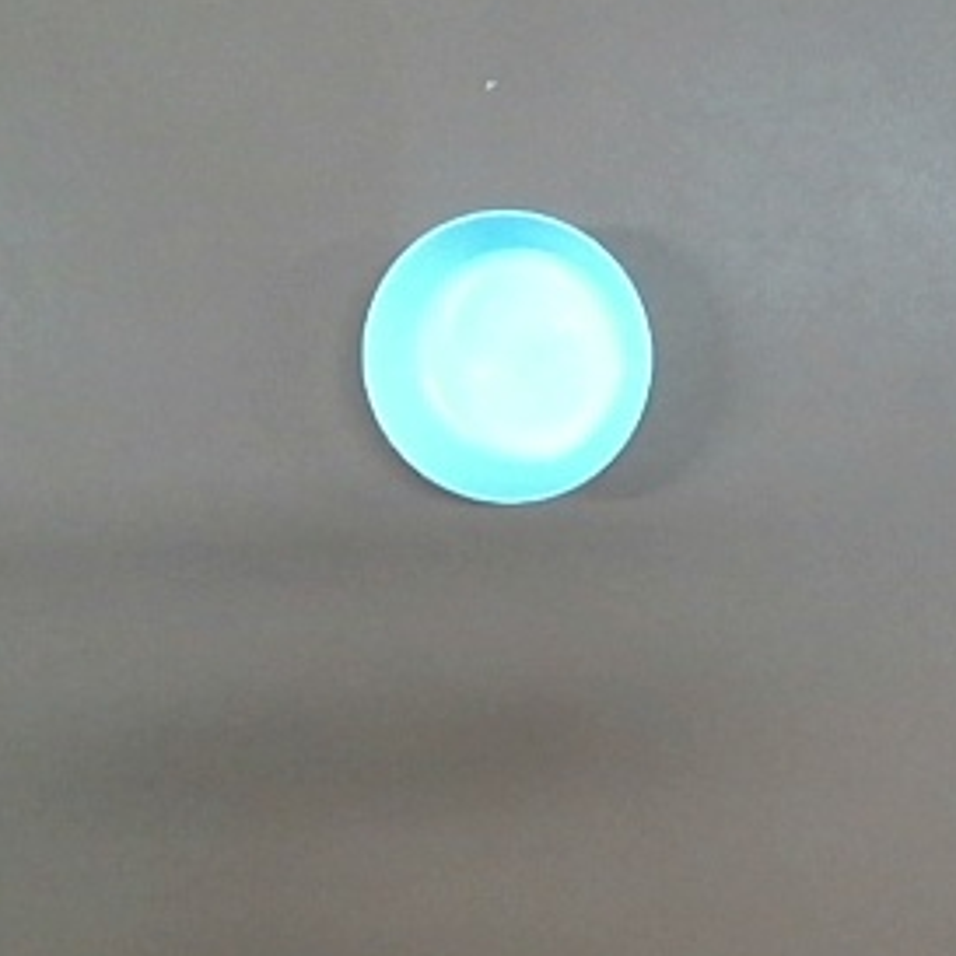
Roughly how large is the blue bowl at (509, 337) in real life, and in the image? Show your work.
True size ≈ 12.1 cm
Opposite edges: (506, 211), (506, 502)
Size in pixels = 502 - 211 = 291 px
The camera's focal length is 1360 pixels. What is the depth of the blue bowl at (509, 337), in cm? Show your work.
Depth = focal length * true size / size in pixels = 1360 * 12.1 / 291 = 56.5 cm
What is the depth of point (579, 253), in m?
0.572
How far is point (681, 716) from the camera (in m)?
0.625
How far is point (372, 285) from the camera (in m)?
0.601
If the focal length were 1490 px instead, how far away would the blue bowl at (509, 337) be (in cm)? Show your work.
Depth = focal length * true size / size in pixels = 1490 * 12.1 / 291 = 62.0 cm
